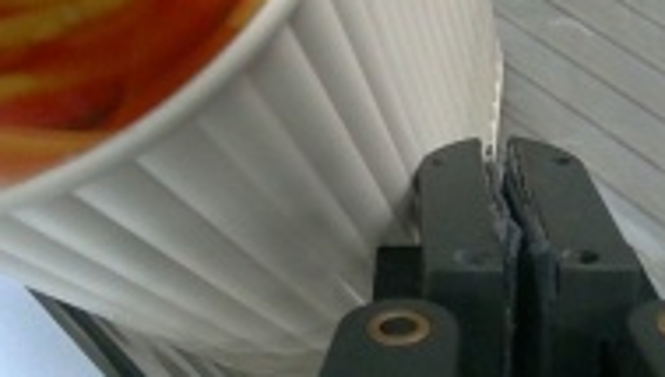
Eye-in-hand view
Between the surface at x=469, y=273 and the surface at x=1, y=301, the one that comes first in depth is the surface at x=469, y=273.
Relative to the camera, the surface at x=656, y=51 sits at a depth of 6.7 inches.
In this photo, of the surface at x=628, y=5 and the surface at x=343, y=350, the more distant one is the surface at x=628, y=5.
The picture puts the surface at x=585, y=149 at a depth of 6.5 inches.
Seen from the camera, the surface at x=659, y=93 lies at a depth of 6.5 inches.
The distance of the surface at x=585, y=149 from the surface at x=659, y=93 is about 0.9 inches.
